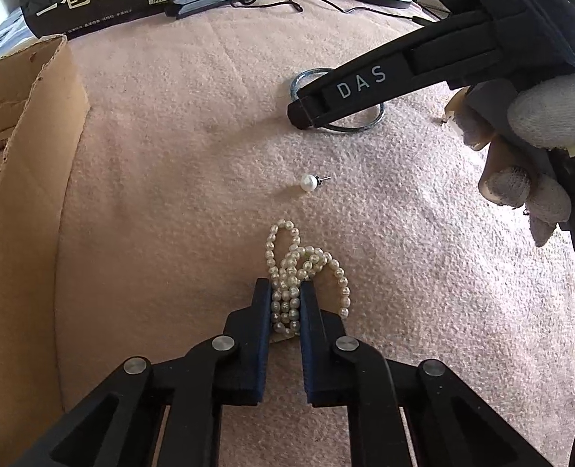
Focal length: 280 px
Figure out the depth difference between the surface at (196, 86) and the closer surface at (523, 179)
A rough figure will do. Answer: 80 millimeters.
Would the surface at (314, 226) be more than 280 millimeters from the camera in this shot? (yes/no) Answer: No.
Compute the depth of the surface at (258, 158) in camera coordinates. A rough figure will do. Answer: 154 millimeters.
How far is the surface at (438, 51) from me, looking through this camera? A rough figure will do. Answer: 68 millimeters.
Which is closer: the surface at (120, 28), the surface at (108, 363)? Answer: The surface at (108, 363).
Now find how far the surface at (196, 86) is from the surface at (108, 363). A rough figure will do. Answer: 181 millimeters.
